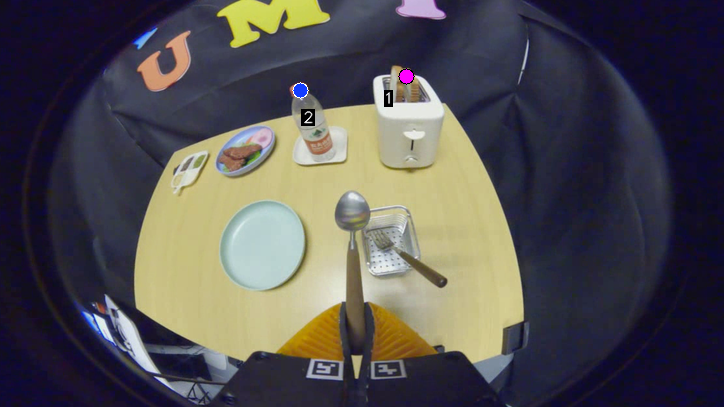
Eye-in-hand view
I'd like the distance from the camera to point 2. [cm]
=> 29.9 centimeters
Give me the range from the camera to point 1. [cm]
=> 33.8 centimeters
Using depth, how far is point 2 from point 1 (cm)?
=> 21.1 centimeters
